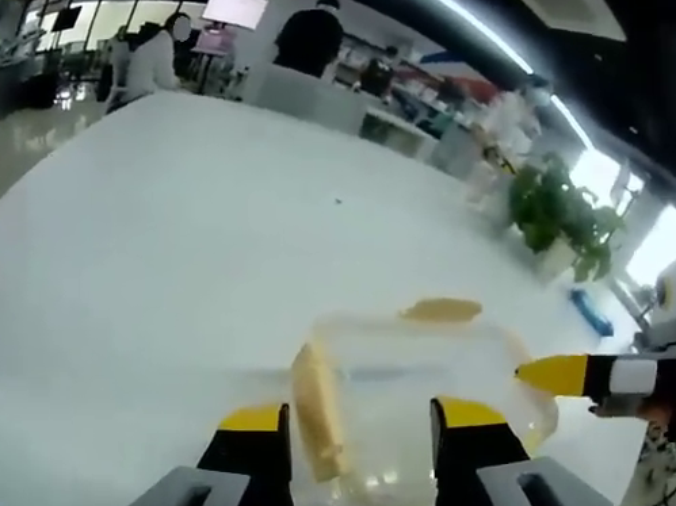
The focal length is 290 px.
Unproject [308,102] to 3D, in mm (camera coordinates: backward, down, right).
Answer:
(-871, -511, -108)

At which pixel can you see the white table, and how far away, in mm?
(165, 256), 223 mm

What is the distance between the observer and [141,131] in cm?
41.1

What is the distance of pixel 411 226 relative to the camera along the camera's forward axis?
0.478m

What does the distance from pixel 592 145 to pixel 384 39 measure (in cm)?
407.7

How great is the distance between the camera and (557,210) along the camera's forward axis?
519 millimetres

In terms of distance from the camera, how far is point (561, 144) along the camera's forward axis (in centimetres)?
385.1

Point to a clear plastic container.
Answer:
(415, 393)

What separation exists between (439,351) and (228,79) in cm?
408.2

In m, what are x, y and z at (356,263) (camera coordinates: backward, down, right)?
(-0.327, 0.012, 0.022)

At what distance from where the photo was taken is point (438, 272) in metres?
0.384

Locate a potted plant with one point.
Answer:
[556, 217]

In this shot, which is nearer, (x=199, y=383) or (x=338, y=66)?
(x=199, y=383)

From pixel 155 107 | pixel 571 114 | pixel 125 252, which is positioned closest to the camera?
pixel 125 252

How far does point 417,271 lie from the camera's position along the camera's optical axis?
0.364m

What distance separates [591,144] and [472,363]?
5718 mm

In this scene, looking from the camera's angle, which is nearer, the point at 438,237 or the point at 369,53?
the point at 438,237

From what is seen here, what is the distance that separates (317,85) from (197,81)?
2.772 m

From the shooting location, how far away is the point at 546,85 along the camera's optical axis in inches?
42.17

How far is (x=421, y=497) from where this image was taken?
0.431 feet
